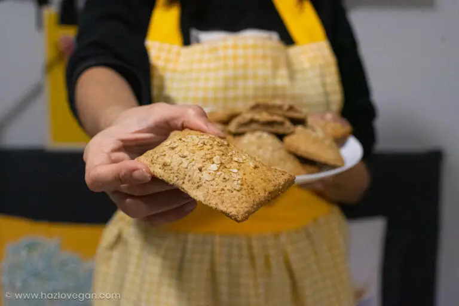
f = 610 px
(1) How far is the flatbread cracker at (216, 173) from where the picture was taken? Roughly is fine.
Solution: I'd estimate 437 mm.
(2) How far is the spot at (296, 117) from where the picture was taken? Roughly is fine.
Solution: I'd estimate 578 mm.
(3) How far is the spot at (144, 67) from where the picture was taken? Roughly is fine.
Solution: I'd estimate 629 mm.
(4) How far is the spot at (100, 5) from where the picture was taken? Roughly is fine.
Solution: I'd estimate 635 mm.
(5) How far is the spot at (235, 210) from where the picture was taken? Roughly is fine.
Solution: I'd estimate 417 mm.
